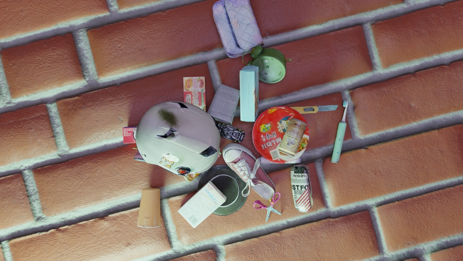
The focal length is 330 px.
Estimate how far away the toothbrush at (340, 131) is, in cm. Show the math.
Opposite edges: (347, 101), (334, 163)
Physical size across the line of sight ~ 22.2 cm
Size in the image = sqrt((347 - 334)**2 + (163 - 101)**2) = 63 px
Depth = focal length * physical size / size in the image = 330 * 22.2 / 63 = 116.3 cm
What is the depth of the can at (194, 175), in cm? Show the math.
Opposite edges: (184, 178), (221, 153)
Physical size across the line of sight ~ 15.1 cm
Size in the image = sqrt((221 - 184)**2 + (178 - 153)**2) = 45 px
Depth = focal length * physical size / size in the image = 330 * 15.1 / 45 = 110.7 cm
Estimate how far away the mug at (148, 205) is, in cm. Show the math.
Opposite edges: (149, 187), (148, 227)
Physical size across the line of sight ~ 13.5 cm
Size in the image = sqrt((149 - 148)**2 + (227 - 187)**2) = 40 px
Depth = focal length * physical size / size in the image = 330 * 13.5 / 40 = 111.4 cm
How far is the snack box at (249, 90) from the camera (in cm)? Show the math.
Opposite edges: (249, 65), (249, 122)
Physical size across the line of sight ~ 18.7 cm
Size in the image = 122 - 65 = 57 px
Depth = focal length * physical size / size in the image = 330 * 18.7 / 57 = 108.3 cm
